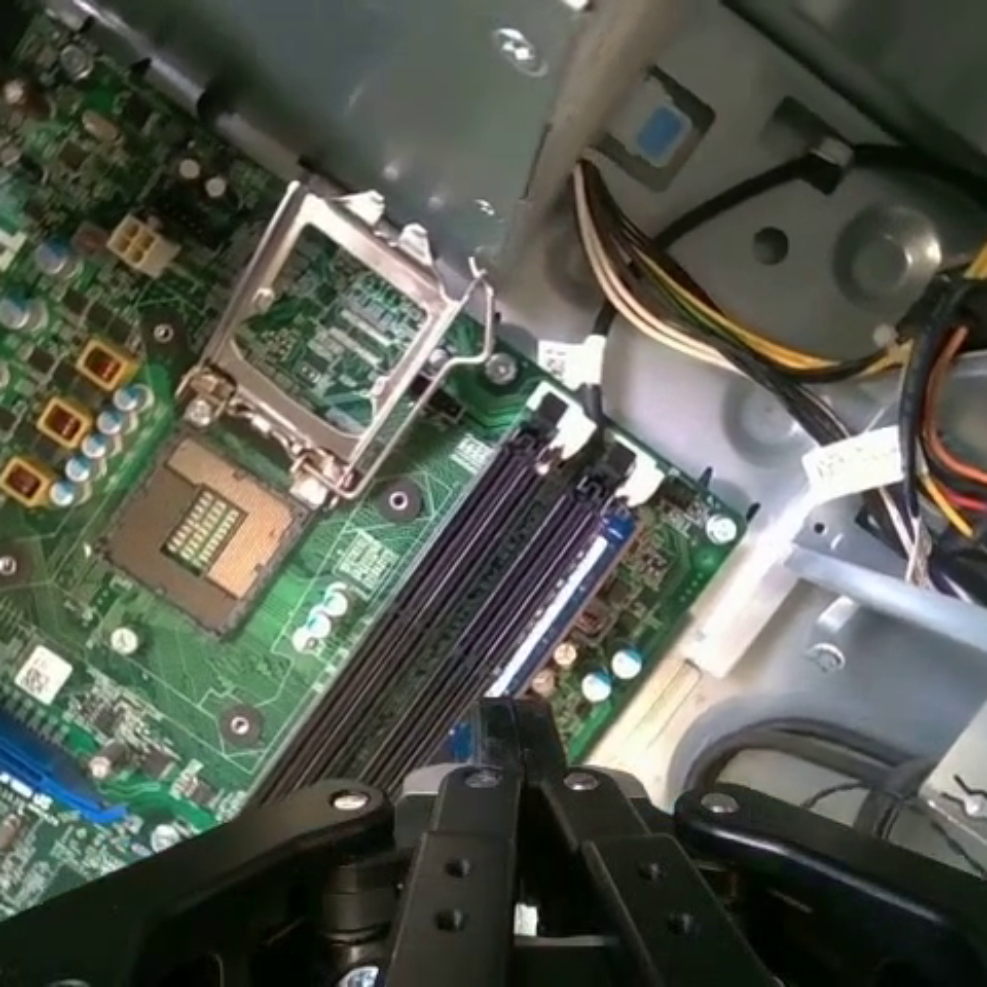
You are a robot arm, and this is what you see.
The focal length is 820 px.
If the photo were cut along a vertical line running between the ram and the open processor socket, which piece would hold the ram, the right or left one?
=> Right
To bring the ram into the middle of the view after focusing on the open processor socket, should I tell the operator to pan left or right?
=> Right
